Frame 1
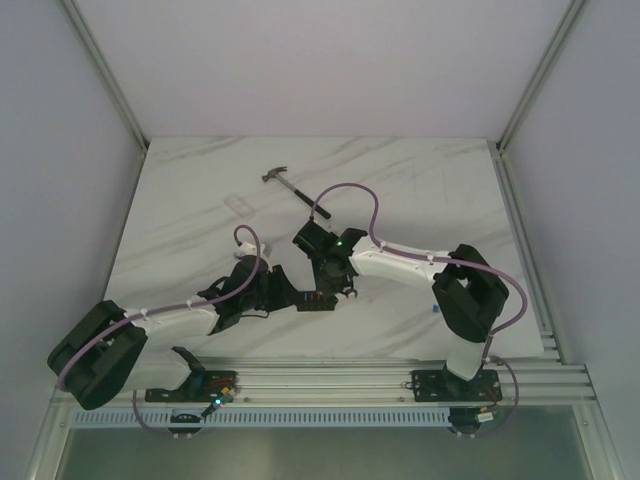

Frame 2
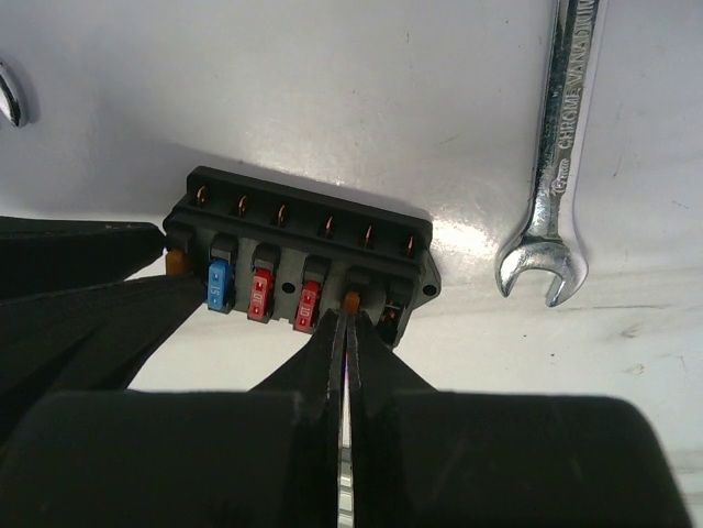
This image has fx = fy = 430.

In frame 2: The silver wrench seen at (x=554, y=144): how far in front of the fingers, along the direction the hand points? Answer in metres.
0.040 m.
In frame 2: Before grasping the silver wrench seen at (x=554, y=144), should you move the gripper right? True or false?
True.
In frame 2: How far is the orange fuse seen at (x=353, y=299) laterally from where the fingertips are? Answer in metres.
0.005 m right.
